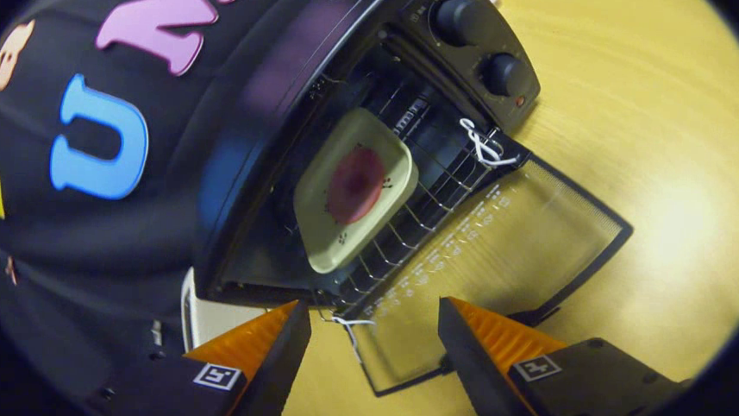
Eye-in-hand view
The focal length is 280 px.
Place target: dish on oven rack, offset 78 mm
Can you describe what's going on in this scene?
A black toaster oven sits with its glass door open on a yellowish surface, and a pale green dish with something round and pinkish-red in it rests inside. Black fabric with colourful letters is behind the oven. Two dark gripper fingers with orange inner faces reach in from the bottom edge.
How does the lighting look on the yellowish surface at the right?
Bright, with a glare spot
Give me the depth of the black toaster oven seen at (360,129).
27.4 centimetres
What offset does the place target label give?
The label gives an offset of 78 mm.
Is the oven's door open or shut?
Open
